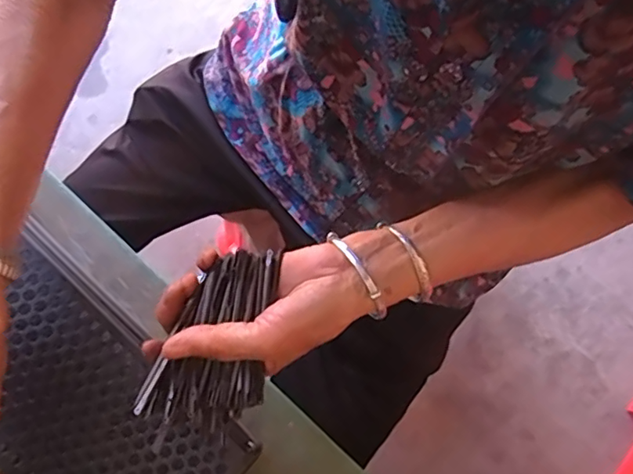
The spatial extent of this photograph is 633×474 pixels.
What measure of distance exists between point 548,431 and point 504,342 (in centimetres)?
18.5

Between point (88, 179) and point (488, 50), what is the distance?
0.445 metres

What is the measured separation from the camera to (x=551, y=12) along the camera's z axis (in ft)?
0.777

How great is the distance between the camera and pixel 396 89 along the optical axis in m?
0.333

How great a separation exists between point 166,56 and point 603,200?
43.58 inches

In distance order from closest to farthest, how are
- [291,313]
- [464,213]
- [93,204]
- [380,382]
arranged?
[291,313]
[464,213]
[380,382]
[93,204]

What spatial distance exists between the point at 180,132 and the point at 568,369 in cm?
92.0

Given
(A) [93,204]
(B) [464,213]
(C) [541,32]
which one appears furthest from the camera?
(A) [93,204]

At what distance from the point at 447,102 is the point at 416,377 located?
0.322m

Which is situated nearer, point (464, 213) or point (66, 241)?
point (464, 213)

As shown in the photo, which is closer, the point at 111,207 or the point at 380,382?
the point at 380,382

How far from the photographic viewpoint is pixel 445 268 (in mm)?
358

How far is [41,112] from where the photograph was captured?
35.4 cm

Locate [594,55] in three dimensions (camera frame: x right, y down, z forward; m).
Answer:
(0.125, -0.081, 0.244)

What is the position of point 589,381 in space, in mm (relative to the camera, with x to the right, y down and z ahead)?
(551, 291, 1097)

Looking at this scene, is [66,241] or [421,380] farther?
[421,380]

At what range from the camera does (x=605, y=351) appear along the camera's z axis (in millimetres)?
1115

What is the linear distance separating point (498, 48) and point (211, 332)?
0.222 meters

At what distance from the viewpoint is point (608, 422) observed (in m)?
1.068

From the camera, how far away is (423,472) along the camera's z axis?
1007 mm

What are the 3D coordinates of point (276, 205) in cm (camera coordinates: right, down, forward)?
(-3.9, -3.1, 53.8)

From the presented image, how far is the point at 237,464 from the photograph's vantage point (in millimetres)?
370

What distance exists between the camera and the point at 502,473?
1.035m
